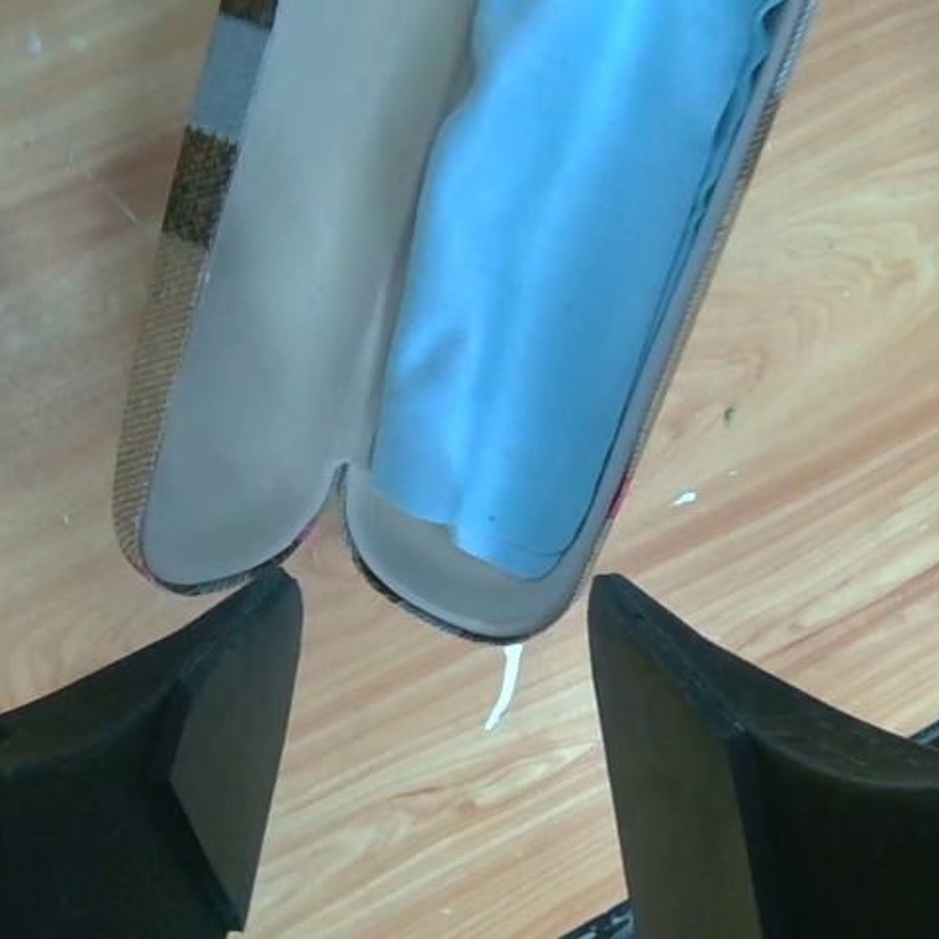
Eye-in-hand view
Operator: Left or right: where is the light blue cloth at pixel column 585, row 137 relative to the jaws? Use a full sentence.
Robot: The light blue cloth is positioned to the gripper's right.
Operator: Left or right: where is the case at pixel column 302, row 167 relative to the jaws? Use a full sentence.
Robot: The case is positioned to the gripper's left.
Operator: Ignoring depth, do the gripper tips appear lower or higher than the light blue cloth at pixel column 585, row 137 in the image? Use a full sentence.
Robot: In the image, the gripper tips appear lower than the light blue cloth at pixel column 585, row 137.
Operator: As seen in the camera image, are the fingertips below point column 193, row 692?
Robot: No.
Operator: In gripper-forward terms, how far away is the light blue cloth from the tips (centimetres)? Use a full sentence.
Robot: Along the tool axis, the light blue cloth sits beyond the tool tip by 7.5 centimetres.
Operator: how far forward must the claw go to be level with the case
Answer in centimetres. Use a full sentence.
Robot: The along-axis distance from the fingertips to the case works out to 6.3 centimetres.
